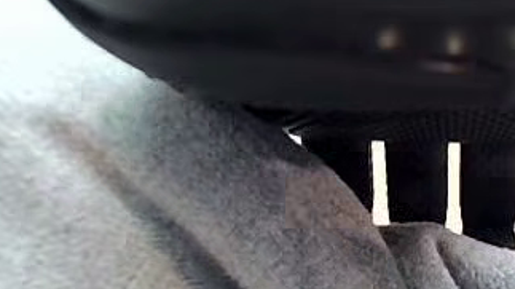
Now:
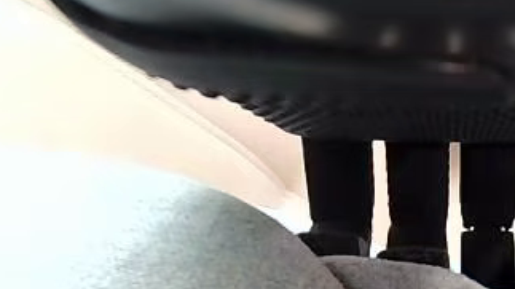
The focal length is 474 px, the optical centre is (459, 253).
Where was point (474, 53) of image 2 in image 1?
on the gripper
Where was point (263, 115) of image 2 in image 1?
on the gripper
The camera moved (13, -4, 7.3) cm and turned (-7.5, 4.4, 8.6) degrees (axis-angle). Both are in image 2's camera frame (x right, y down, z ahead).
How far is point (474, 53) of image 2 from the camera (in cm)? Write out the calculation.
Match in image 1: it moves with the camera, so can't triangulate
Estimated depth ≈ 5.5 cm
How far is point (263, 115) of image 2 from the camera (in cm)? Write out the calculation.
Match in image 1: it moves with the camera, so can't triangulate
Estimated depth ≈ 7.7 cm
